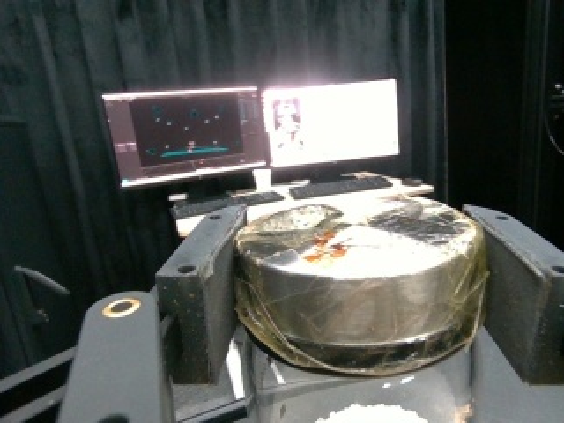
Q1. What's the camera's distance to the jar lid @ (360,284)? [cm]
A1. 6.6 centimeters

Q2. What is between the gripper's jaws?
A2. A round metallic lid

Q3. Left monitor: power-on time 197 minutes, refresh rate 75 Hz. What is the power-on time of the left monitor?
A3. The left monitor's power-on time is 197 minutes.

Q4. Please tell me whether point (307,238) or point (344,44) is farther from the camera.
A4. Point (344,44)

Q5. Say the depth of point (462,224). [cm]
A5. 8.5 centimeters

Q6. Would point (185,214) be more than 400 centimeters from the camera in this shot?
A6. No

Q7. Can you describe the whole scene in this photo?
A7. A pair of dark gripper jaws is positioned around the shiny metal lid of a clear container with something white inside. Behind it, two lit monitors and keyboards sit on a white desk. Dark curtains hang in the background.

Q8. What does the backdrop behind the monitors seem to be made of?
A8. It seems to be made of dark, draped fabric.

